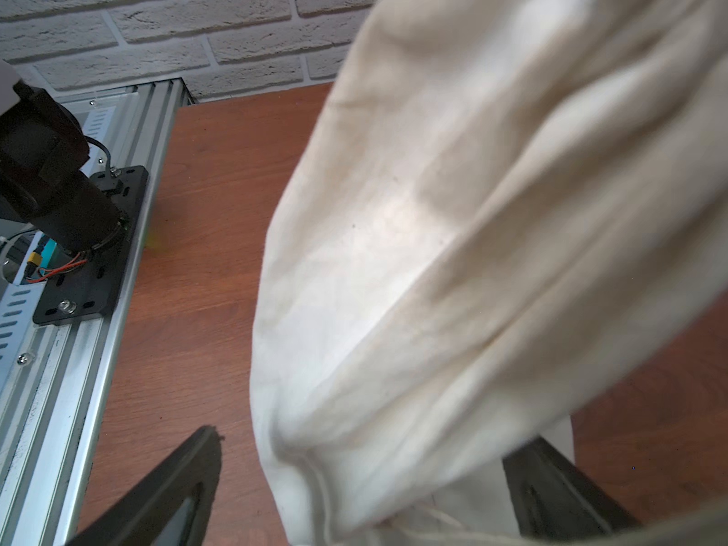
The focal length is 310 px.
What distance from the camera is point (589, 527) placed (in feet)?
0.221

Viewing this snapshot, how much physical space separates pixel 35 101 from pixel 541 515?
0.407 m

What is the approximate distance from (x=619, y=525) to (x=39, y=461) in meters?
0.366

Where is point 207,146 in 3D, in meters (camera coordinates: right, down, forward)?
(-0.219, -0.166, 0.427)

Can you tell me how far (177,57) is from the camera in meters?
0.492

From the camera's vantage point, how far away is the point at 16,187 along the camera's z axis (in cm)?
24.9

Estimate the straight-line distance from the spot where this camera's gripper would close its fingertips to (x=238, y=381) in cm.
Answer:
20.4

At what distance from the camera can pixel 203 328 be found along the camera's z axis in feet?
0.957

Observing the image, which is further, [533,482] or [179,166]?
[179,166]

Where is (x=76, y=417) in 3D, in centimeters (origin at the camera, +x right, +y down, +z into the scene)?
(-24.0, 11.2, 25.7)

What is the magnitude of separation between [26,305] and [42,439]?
136 millimetres

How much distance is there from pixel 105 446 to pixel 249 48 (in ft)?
1.770

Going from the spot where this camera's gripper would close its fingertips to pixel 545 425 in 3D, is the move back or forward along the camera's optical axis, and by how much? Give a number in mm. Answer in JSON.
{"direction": "back", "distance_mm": 21}

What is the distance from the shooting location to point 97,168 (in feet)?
1.271

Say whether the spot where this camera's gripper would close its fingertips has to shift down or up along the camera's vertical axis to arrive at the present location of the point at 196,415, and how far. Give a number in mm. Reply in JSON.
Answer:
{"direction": "down", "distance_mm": 60}

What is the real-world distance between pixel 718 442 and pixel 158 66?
2.568ft

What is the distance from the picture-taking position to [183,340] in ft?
0.942

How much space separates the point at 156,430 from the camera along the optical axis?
0.250 meters

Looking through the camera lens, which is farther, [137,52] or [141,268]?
[137,52]

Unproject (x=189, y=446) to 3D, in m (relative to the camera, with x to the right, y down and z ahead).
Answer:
(-0.046, 0.043, 0.081)

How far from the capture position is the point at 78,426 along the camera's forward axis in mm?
254

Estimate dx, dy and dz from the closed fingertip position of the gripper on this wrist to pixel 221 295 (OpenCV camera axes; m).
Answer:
(-0.144, -0.028, 0.213)

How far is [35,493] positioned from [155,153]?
36.6cm

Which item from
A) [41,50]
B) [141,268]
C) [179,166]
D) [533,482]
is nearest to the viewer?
[533,482]

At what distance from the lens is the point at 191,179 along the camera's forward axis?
0.395 m

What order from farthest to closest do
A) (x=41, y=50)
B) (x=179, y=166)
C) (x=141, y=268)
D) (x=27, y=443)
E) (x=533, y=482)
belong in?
(x=41, y=50) > (x=179, y=166) > (x=141, y=268) > (x=27, y=443) > (x=533, y=482)
